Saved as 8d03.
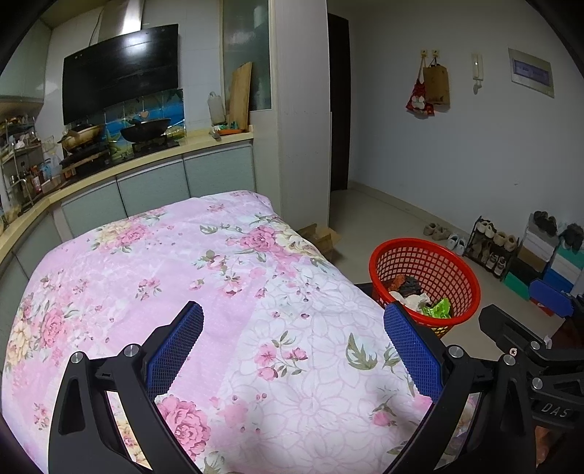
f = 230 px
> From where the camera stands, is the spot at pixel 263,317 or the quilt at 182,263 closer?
The spot at pixel 263,317
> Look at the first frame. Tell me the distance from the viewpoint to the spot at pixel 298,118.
Roughly 92.2 centimeters
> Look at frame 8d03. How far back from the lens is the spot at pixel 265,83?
Roughly 85.5 centimeters
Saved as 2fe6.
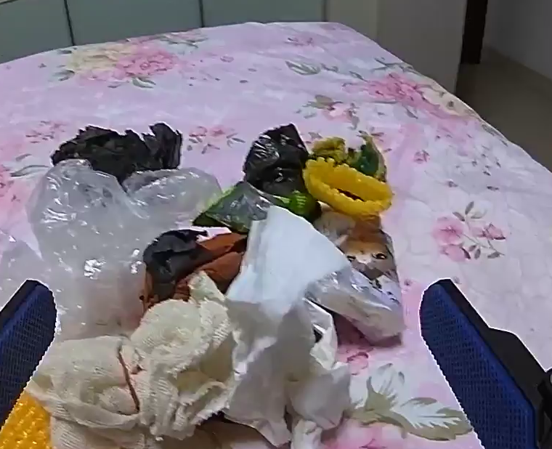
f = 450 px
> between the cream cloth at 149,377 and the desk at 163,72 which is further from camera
The desk
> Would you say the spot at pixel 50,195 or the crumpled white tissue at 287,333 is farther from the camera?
The spot at pixel 50,195
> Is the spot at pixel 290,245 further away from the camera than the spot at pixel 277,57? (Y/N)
N
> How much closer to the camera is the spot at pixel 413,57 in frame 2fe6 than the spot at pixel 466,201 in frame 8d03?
28.6 centimeters
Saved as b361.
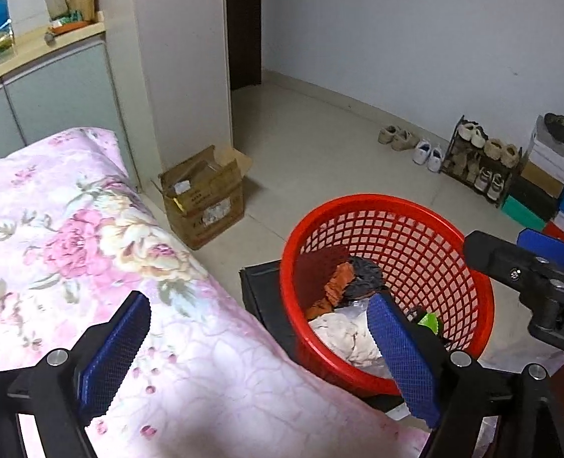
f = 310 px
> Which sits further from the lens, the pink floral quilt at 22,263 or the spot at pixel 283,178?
The spot at pixel 283,178
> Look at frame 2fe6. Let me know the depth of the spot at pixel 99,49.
Roughly 54.1 centimeters
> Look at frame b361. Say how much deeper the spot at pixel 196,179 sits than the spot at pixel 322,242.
Roughly 71.0 centimeters
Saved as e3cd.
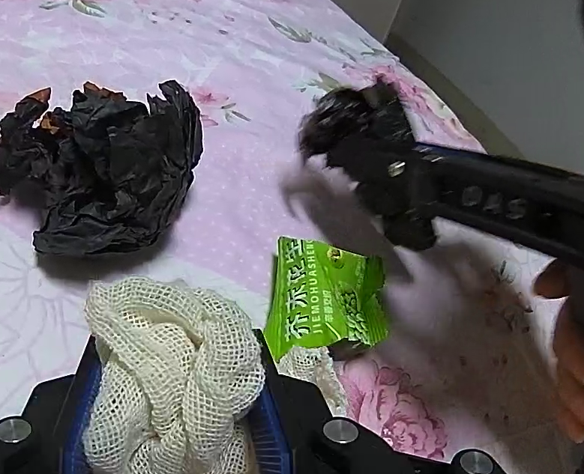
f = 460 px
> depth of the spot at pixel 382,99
Roughly 21.0 centimeters
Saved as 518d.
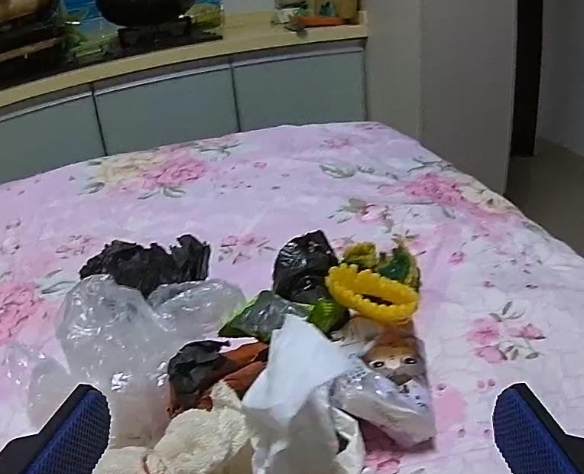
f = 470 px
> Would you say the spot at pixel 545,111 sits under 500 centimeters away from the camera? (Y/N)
Y
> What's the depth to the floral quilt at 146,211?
Roughly 47.2 centimeters
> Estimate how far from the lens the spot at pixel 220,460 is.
Roughly 14.5 centimeters
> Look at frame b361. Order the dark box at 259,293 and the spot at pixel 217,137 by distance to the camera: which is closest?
The dark box at 259,293
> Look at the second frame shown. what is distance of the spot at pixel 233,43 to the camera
Roughly 54.9 centimeters
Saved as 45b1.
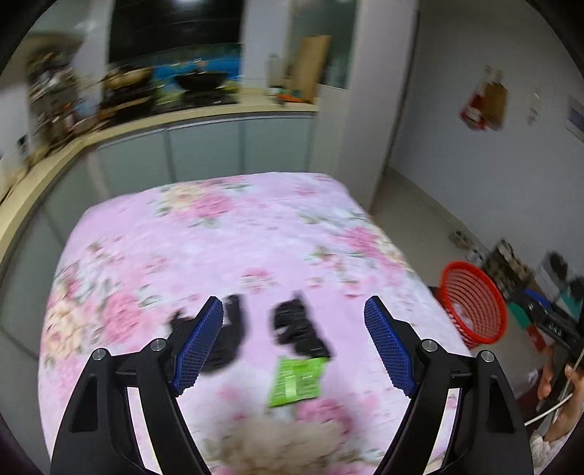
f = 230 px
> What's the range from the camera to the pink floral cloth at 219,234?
Roughly 37.4 centimeters
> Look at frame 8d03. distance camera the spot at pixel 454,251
Roughly 142.7 centimeters
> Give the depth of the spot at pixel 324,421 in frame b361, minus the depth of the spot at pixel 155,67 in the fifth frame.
-95.1 centimeters
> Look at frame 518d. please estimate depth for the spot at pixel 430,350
Roughly 27.1 centimeters
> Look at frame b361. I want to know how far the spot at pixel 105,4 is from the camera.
Roughly 66.0 centimeters
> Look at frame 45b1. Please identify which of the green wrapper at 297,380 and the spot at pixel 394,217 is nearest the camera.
The green wrapper at 297,380
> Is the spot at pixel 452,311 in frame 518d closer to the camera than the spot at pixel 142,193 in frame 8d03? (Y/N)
Y
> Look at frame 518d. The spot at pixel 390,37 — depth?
Roughly 112.9 centimeters
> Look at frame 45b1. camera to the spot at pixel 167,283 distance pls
Roughly 28.9 centimeters
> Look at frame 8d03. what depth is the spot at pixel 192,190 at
Roughly 107.9 centimeters
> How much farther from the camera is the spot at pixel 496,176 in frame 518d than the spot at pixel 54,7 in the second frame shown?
31.8 centimeters
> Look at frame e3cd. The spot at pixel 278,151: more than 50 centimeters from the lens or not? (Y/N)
N
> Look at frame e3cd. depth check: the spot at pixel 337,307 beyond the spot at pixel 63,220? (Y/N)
Y
